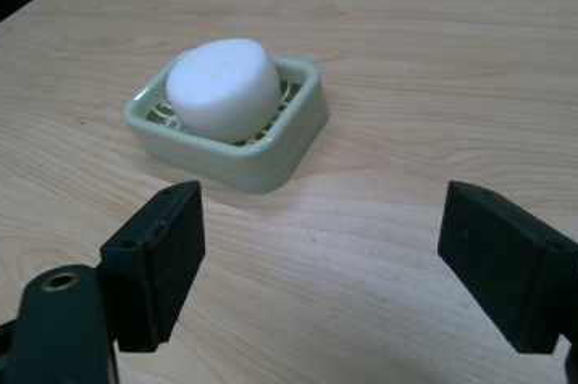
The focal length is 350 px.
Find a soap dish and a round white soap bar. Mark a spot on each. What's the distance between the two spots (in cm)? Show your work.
Soap dish: at (252, 165), depth ~ 18.9 cm
Round white soap bar: at (223, 79), depth ~ 19.2 cm
Difference across the image ~ 5.0 cm
Depth difference = 19.2 - 18.9 = 0.3 cm
Distance = sqrt(difference across the image**2 + depth difference**2) = sqrt(5.0**2 + 0.3**2) = 5.0 cm
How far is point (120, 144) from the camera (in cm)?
26.6
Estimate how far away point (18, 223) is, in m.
0.239
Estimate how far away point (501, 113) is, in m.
0.205
